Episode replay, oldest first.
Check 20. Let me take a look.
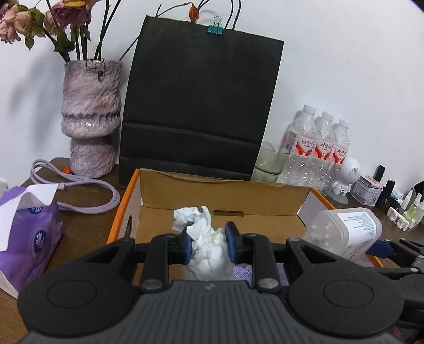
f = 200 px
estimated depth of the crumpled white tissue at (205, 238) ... 125 mm
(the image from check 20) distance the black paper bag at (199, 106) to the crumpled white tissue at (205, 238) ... 258 mm
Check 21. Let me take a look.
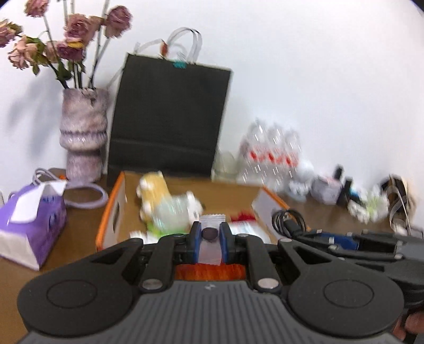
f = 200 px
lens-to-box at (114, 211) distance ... 290 mm
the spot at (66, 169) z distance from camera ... 433 mm
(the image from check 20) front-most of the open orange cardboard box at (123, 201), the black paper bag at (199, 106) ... the open orange cardboard box
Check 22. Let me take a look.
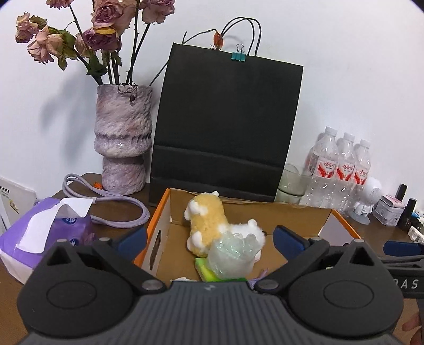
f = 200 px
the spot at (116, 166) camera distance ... 396 mm
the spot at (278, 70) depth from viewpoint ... 310 mm
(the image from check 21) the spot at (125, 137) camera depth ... 419 mm
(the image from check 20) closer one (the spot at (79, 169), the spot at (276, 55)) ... the spot at (276, 55)
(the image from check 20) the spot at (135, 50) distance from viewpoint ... 265 mm
